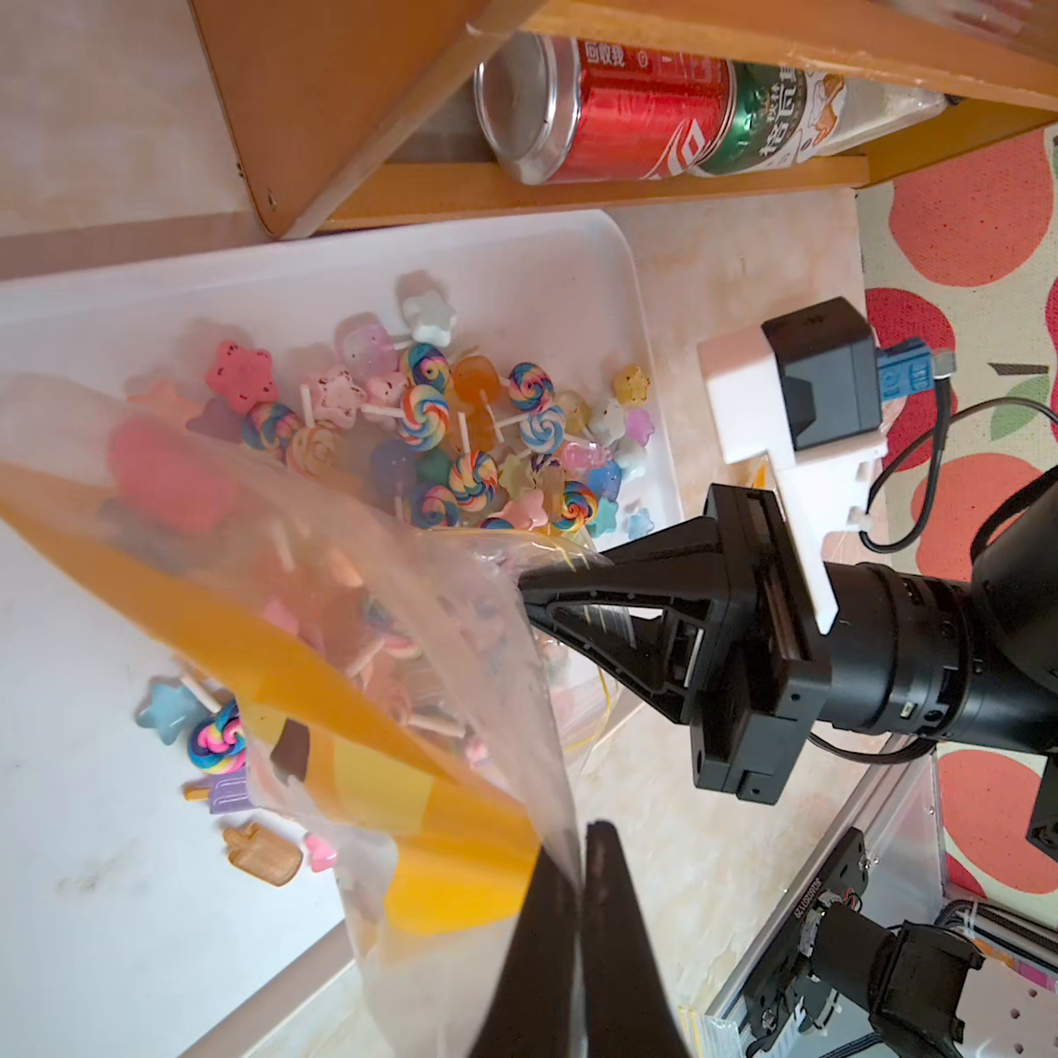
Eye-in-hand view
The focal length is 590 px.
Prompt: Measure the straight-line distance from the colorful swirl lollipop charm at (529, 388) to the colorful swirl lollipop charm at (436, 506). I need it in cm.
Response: Best guess: 7.6 cm.

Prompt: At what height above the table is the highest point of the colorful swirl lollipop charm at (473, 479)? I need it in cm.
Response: It reaches 1.9 cm.

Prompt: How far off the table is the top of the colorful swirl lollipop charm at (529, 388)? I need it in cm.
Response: It reaches 1.6 cm.

